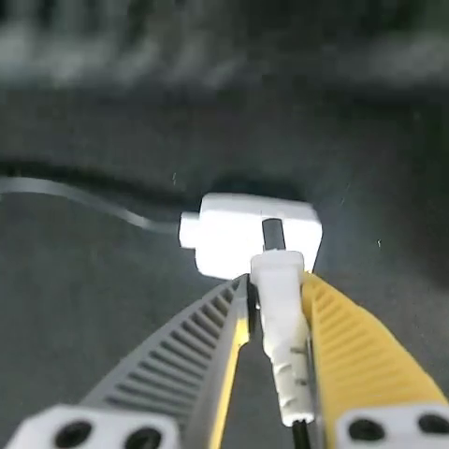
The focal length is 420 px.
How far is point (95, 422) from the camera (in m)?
0.071
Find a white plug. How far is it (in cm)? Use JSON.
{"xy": [281, 327], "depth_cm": 11.8}
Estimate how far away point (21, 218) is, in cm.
18.3
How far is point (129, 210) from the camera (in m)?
0.186
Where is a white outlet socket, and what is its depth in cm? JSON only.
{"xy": [222, 235], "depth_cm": 17.6}
